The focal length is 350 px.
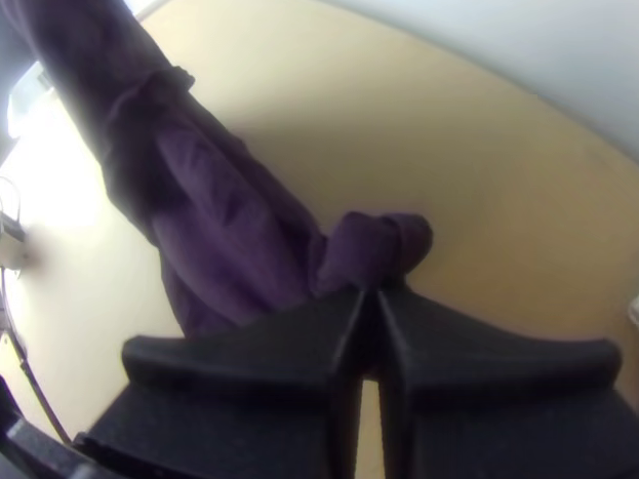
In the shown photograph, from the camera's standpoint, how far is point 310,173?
393mm

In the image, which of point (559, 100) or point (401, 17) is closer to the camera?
point (559, 100)

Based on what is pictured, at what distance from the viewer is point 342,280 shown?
0.348ft

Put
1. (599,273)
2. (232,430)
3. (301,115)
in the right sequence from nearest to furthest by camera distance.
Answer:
(232,430), (599,273), (301,115)

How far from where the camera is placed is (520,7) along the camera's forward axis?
370 millimetres

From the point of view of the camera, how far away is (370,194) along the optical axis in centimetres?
37.3

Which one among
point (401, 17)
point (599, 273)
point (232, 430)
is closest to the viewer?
point (232, 430)

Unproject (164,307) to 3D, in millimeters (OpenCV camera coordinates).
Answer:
(-174, 78, 363)

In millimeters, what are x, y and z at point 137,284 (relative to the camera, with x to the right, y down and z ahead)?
(-217, 58, 378)

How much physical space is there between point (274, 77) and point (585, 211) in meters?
0.447

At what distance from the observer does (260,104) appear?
0.443 meters

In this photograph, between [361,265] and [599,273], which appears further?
[599,273]

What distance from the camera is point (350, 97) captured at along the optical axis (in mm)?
425

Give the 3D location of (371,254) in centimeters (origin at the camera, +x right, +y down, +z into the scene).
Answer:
(1.5, 0.5, 10.3)

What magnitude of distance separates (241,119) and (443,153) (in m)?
0.261

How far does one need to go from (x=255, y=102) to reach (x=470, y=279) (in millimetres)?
348

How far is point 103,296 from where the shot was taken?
0.379 meters

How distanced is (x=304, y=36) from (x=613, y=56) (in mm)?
477

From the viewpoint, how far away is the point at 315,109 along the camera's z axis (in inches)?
16.79

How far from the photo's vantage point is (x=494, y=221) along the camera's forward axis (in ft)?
1.120

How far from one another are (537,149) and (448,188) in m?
0.136

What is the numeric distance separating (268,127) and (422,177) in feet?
0.659

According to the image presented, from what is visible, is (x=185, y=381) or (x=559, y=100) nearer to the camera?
(x=185, y=381)
